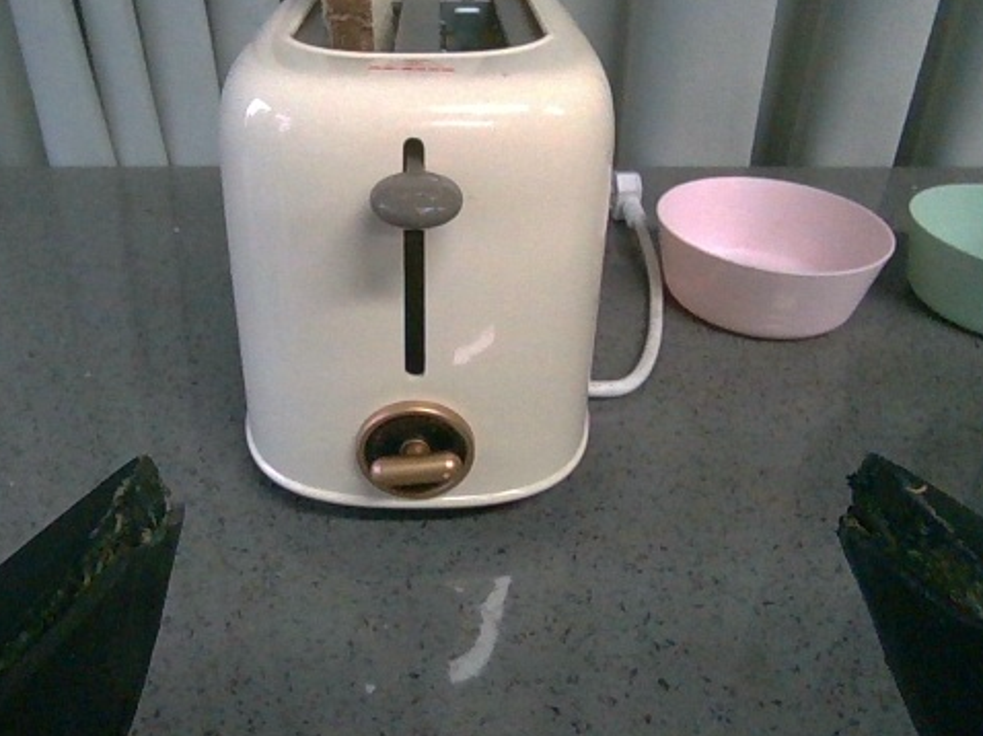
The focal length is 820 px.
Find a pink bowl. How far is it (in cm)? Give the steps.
Pixel: (731, 274)
Endpoints: (663, 258), (889, 258)
Apparent span = 889 - 663 = 226 px
True span ~ 10.7 cm
Distance from the camera = focal length * true span / apparent span = 820 * 10.7 / 226 = 38.8 cm
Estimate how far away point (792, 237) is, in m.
0.471
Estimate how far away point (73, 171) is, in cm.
61.0
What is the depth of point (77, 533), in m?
0.081
